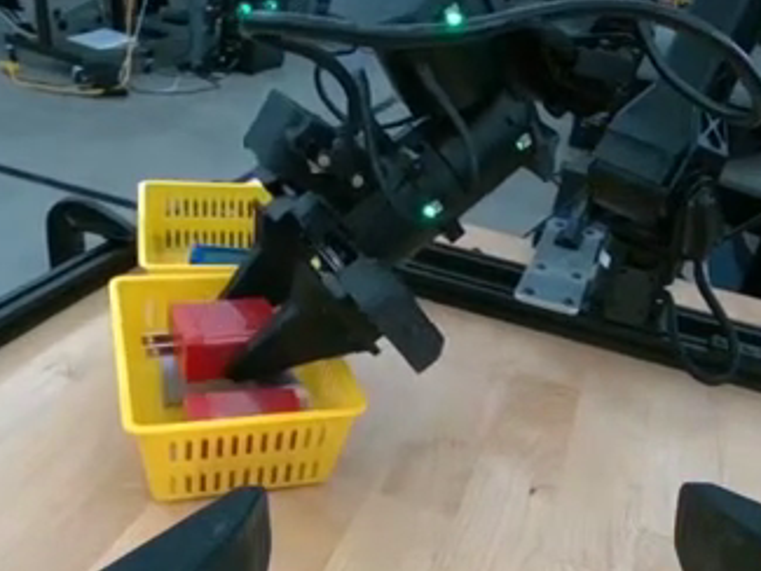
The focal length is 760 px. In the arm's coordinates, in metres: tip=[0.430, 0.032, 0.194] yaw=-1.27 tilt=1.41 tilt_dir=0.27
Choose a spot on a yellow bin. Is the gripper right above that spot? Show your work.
Yellow bin: at (277, 450)
Going straight down, the gripper lands: below the picture
Gap right in the picture ≈ -0.046 m
Gap up in the picture ≈ 0.220 m
Picture right, in the arm's axes = (cos(yaw), sin(yaw)) = (cos(-1.27), sin(-1.27)) = (0.296, -0.955)
Picture up, in the arm's axes = (-sin(yaw), cos(yaw)) = (0.955, 0.296)
Move = gap right × picture right + gap up × picture up = -0.046 × (0.296, -0.955) + 0.220 × (0.955, 0.296) = (0.196, 0.109) m
Goal = tip + move = (0.430, 0.032) + (0.196, 0.109) = (0.626, 0.141) m
Distance to move = √(0.196² + 0.109²) = 0.224 m
Lined up (within 0.02 m)? 0.224 ≥ 0.02, so no
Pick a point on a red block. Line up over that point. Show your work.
Red block: at (214, 326)
Going straight down, the gripper lands: below the picture
Gap right in the picture ≈ -0.089 m
Gap up in the picture ≈ 0.270 m
Picture right, in the arm's axes = (cos(yaw), sin(yaw)) = (cos(-1.27), sin(-1.27)) = (0.296, -0.955)
Picture up, in the arm's axes = (-sin(yaw), cos(yaw)) = (0.955, 0.296)
Move = gap right × picture right + gap up × picture up = -0.089 × (0.296, -0.955) + 0.270 × (0.955, 0.296) = (0.232, 0.165) m
Goal = tip + move = (0.430, 0.032) + (0.232, 0.165) = (0.662, 0.197) m
Distance to move = √(0.232² + 0.165²) = 0.285 m
Lined up already (within 0.02 m)? 0.285 ≥ 0.02, so no
